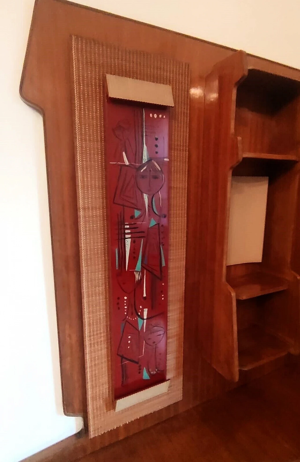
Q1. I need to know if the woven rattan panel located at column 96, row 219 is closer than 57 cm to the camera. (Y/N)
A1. N.

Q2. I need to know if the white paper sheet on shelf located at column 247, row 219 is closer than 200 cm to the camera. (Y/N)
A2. Y.

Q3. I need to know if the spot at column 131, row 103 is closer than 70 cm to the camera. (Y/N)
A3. N.

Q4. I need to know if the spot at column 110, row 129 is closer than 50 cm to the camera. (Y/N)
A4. N.

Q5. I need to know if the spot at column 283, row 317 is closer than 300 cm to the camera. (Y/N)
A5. Y.

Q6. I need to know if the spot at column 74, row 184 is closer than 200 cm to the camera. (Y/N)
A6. Y.

